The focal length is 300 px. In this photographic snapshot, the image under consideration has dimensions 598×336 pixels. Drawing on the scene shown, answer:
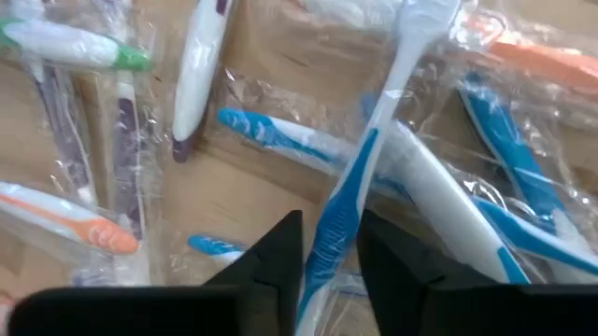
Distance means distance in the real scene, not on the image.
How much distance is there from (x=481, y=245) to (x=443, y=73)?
5.3cm

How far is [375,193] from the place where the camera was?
0.346ft

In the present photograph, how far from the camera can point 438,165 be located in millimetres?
87

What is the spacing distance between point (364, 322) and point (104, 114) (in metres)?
0.143

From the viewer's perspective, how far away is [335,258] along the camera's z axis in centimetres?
9.2

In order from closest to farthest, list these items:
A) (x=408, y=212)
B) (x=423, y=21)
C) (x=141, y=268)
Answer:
(x=423, y=21) < (x=408, y=212) < (x=141, y=268)

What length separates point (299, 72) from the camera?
4.40 inches

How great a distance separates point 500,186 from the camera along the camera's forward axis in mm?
97

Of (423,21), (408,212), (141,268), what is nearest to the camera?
(423,21)

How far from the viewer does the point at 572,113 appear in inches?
3.43

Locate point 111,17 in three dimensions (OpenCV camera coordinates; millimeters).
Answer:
(-82, -63, 126)

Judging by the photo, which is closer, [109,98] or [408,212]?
[408,212]

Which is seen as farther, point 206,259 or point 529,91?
point 206,259

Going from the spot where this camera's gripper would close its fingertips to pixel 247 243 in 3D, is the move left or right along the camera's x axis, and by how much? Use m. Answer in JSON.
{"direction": "left", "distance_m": 0.035}

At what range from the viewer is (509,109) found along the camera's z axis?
9.0 centimetres

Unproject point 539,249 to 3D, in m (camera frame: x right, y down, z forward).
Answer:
(0.066, 0.023, 0.085)

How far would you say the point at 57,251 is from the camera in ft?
0.524

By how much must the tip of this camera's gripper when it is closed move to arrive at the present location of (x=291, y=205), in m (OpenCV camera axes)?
(-0.016, -0.003, 0.011)

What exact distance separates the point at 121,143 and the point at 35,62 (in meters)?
0.051

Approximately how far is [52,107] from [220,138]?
0.269ft

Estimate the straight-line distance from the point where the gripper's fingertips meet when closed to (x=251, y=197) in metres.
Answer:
0.036

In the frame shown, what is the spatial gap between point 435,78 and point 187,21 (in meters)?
0.097

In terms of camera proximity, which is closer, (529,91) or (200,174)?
(529,91)

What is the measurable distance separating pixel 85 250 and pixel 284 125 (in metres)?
0.120

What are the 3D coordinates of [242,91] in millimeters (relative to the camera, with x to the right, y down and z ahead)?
(-25, -30, 119)

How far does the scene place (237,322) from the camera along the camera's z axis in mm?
36

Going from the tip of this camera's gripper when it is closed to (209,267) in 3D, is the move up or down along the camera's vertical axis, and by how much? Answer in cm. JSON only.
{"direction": "down", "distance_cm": 2.5}
